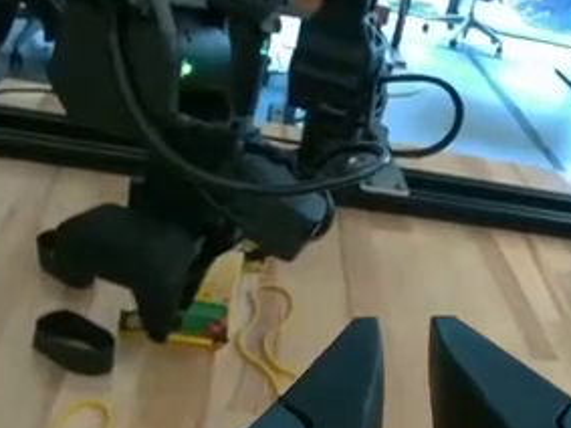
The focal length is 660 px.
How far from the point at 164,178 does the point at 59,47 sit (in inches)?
3.88

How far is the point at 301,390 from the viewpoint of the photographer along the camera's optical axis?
77 millimetres

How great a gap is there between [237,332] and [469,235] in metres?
0.286

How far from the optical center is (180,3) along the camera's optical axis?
307 millimetres

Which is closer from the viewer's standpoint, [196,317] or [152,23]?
[152,23]

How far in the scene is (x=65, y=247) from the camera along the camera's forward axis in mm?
339

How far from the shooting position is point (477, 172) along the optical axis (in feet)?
2.502

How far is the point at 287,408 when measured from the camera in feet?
0.238

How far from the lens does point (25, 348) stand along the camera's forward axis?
422 millimetres

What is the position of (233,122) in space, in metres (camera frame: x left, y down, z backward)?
(0.027, -0.049, -0.359)

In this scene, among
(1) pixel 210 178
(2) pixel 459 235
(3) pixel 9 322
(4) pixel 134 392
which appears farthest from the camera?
(2) pixel 459 235

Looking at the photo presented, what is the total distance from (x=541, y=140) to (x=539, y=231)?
9.389ft

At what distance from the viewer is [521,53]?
477.8 centimetres

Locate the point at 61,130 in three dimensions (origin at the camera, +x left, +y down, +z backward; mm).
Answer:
(211, -79, -657)

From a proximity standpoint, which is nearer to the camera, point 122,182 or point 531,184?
point 122,182

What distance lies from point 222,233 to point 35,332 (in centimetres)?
13.0

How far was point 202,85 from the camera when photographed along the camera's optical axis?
32.4 cm

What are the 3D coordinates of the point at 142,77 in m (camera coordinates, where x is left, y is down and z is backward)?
(0.060, -0.058, -0.293)

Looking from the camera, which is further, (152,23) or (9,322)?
(9,322)

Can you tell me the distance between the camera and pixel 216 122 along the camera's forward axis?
348 millimetres

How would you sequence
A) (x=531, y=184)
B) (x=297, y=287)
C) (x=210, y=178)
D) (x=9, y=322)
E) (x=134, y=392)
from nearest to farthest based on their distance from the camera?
(x=210, y=178) → (x=134, y=392) → (x=9, y=322) → (x=297, y=287) → (x=531, y=184)

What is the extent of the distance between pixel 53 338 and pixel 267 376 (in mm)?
133

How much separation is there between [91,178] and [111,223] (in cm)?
28.3
